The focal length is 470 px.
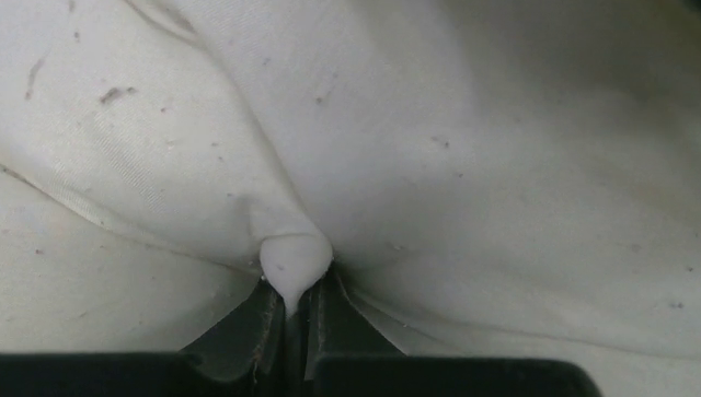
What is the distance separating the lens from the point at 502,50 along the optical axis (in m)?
0.115

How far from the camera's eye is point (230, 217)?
4.37 inches

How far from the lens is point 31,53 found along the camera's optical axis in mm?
107

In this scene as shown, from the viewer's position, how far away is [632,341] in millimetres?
119

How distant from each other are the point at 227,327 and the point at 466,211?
0.062 meters

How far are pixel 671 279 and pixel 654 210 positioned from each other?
0.056ft

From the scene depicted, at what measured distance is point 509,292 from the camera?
0.397 feet

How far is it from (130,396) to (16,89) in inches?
4.27

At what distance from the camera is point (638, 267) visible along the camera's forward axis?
0.380 ft

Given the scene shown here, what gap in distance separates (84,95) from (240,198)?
0.042 metres

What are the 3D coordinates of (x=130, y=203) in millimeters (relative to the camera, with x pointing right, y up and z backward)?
(-52, -1, -108)

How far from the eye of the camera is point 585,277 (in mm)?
118

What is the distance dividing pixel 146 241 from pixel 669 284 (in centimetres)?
12.9

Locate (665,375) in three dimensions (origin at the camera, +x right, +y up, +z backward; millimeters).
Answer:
(78, -44, -119)

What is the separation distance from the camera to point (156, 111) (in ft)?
0.335

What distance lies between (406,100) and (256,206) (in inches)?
1.67

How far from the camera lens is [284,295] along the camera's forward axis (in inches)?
4.25

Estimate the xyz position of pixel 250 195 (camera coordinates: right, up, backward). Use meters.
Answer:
(-0.023, 0.001, -0.109)
